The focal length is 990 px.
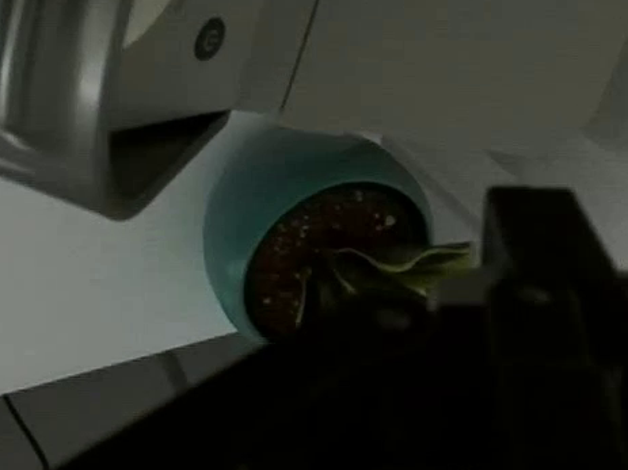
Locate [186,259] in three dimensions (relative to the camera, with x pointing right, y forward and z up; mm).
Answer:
(-87, 691, -16)

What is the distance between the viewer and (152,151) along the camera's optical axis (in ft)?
0.864

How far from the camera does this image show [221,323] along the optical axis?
734mm

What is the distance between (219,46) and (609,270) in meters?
0.169

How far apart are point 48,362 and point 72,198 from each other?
520mm

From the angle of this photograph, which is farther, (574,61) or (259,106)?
(574,61)

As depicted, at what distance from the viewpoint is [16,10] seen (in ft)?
0.530

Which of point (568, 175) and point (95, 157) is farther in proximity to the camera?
point (568, 175)

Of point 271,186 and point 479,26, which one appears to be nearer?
point 479,26

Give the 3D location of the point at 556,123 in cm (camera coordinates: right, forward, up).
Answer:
(8.8, 35.6, 4.0)

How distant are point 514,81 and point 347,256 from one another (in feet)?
0.846

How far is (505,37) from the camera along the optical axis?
0.328 meters

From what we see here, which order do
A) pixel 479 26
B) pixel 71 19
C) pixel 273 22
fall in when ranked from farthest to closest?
pixel 479 26 → pixel 273 22 → pixel 71 19

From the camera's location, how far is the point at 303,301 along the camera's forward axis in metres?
0.599

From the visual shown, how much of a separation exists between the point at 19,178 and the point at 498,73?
0.626 feet

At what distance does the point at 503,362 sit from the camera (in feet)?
0.353

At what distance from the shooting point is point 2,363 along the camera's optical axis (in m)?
0.679

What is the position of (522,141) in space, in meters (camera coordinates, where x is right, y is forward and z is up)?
(0.075, 0.353, 0.034)

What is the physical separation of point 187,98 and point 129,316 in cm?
43.6

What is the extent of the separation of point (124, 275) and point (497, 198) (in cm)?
54.1

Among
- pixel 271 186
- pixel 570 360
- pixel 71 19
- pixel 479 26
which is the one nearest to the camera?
pixel 570 360

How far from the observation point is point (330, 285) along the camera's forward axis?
0.586m

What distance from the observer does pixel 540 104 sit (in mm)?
348
